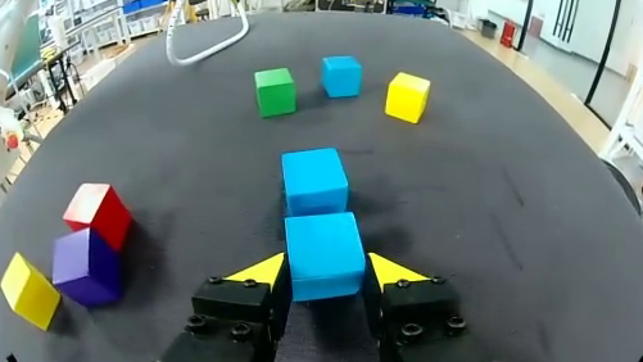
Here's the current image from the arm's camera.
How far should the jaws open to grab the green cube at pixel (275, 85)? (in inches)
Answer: I'd put it at 1.2 in.
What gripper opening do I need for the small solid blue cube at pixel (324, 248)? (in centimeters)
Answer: The small solid blue cube at pixel (324, 248): about 2.9 cm.
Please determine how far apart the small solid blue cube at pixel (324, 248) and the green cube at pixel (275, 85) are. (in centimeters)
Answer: Estimated: 14.7 cm.
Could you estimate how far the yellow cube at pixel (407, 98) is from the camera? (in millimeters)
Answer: Depth: 216 mm.
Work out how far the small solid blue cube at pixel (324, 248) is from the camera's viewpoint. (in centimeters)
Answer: 10.4 cm from the camera.
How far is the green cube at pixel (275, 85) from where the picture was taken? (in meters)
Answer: Roughly 0.208 m from the viewpoint.
